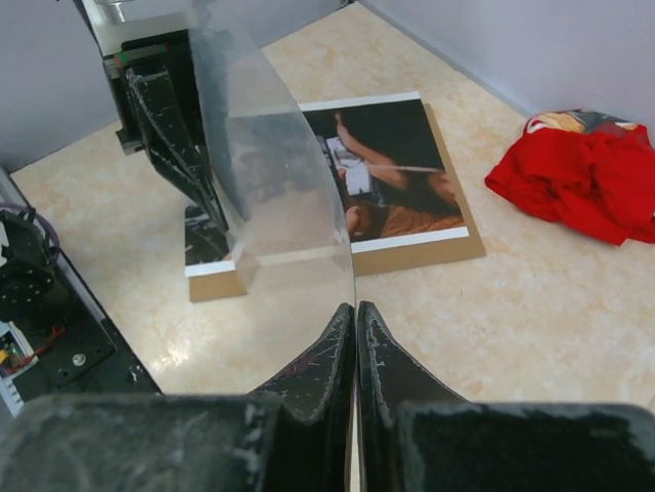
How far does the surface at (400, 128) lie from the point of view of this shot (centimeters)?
73.2 cm
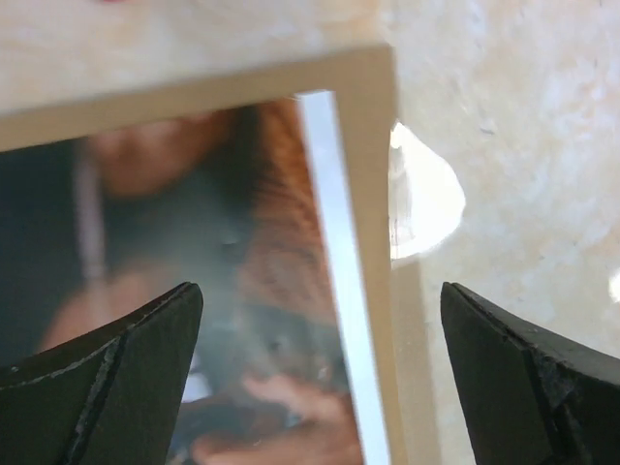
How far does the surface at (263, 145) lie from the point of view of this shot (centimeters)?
21.2 cm
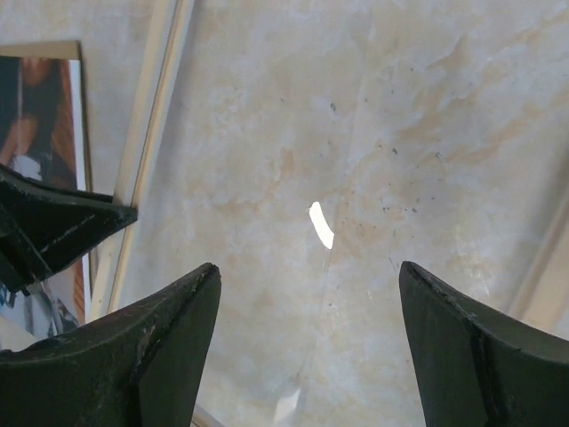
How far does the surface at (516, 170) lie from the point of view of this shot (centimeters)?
21.7 cm
